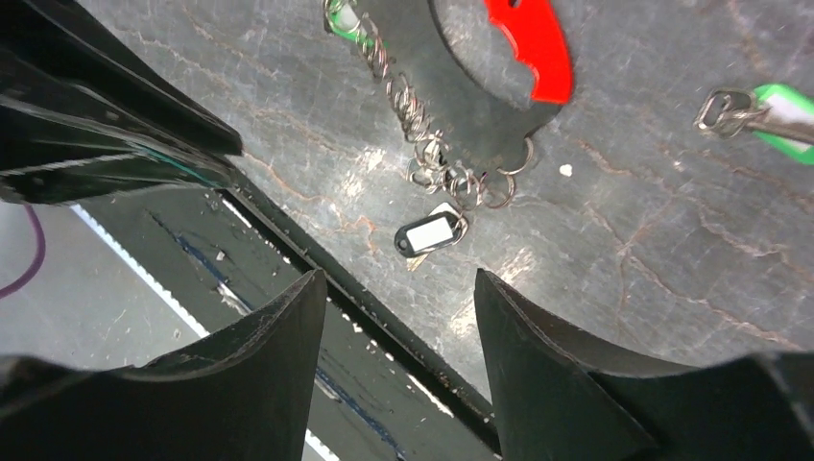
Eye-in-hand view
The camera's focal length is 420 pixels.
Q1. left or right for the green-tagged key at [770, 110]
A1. Right

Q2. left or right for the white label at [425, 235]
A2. Right

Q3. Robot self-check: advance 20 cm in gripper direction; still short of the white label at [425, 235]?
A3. No

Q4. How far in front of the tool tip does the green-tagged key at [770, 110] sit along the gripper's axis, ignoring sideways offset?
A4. 0.08 m

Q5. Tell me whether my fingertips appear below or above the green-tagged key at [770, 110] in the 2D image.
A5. Below

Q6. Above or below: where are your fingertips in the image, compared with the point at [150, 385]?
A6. Above

